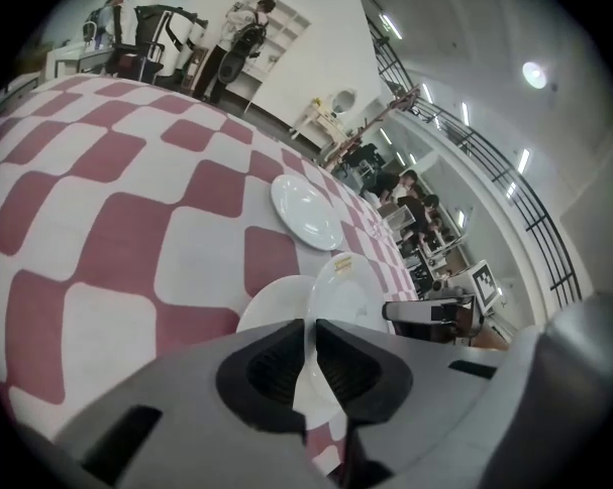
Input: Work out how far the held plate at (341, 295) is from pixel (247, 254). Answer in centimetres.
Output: 10.3 cm
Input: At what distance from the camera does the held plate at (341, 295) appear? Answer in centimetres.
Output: 14.5 cm
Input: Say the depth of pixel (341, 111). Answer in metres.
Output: 2.756 m
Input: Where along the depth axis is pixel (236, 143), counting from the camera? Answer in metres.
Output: 0.224 m
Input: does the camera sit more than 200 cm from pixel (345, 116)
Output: Yes
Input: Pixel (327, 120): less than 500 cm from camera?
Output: Yes
